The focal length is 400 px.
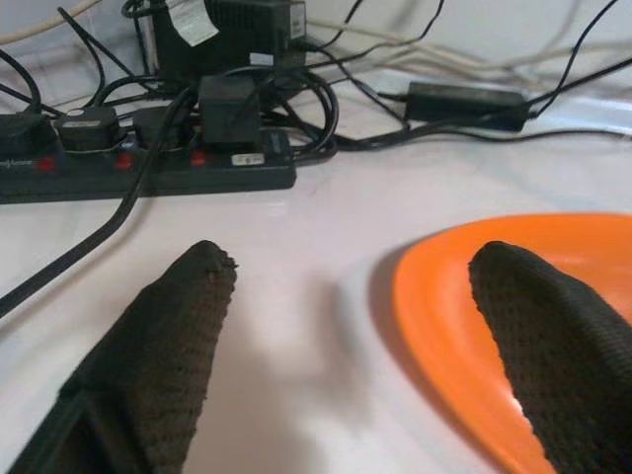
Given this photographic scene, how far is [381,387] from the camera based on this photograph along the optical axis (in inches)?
7.33

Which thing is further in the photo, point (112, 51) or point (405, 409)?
point (112, 51)

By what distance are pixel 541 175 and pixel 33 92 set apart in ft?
1.517

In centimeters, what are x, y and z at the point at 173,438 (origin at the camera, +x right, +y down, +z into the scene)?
(-2.4, 3.3, 6.8)

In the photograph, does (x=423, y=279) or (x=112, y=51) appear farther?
(x=112, y=51)

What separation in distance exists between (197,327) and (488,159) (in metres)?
0.361

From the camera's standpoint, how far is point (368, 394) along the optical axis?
0.184 m

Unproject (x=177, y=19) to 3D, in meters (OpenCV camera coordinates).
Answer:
(-0.143, -0.230, 0.404)

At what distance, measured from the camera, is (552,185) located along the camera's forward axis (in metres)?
0.348

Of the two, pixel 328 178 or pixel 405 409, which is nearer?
pixel 405 409

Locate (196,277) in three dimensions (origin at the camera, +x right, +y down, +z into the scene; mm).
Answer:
(-25, 7, 81)

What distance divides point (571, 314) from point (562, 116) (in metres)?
0.480

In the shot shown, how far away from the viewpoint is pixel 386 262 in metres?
0.249

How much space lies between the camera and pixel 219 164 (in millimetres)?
293

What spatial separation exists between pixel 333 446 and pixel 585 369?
12.9cm

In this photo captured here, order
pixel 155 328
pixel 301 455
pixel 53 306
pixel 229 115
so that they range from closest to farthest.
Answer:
pixel 155 328 → pixel 301 455 → pixel 53 306 → pixel 229 115

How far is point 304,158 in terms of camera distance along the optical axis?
0.332 meters

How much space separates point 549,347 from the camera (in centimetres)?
7.1

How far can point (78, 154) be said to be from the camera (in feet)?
0.960

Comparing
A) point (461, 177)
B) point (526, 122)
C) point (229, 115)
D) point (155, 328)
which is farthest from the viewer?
point (526, 122)

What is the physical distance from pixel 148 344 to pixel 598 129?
524mm

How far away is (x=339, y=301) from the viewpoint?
0.222m

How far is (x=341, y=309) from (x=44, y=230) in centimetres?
18.9
